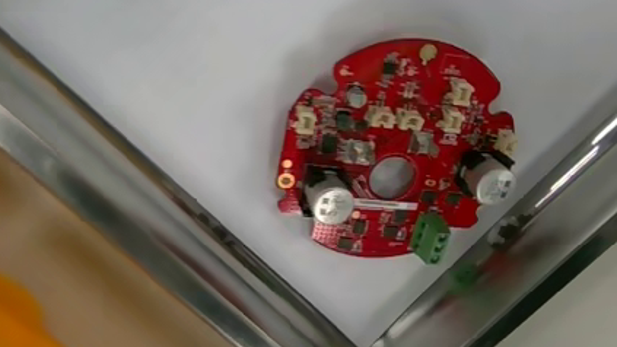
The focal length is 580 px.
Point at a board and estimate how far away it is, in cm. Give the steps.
Location: (396, 152)
Endpoints: (283, 139), (513, 158)
Apparent span = √((513 - 283)² + (158 - 139)²) = 231 px
Real span ≈ 8.9 cm
Depth = focal length · real span / apparent span = 580 · 8.9 / 231 = 22.3 cm
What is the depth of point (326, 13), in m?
0.208
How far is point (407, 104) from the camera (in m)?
0.210
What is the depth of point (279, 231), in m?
0.231
